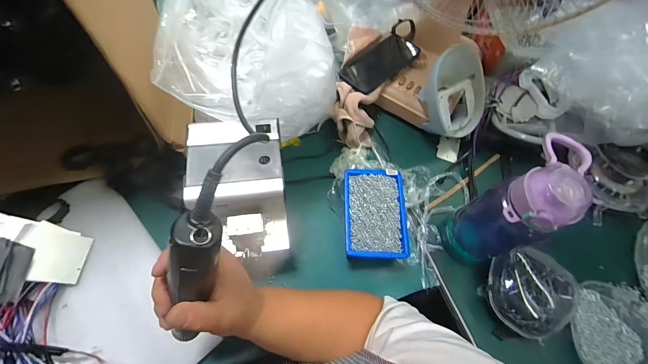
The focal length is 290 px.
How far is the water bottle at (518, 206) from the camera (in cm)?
40.3
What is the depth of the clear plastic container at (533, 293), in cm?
43.2
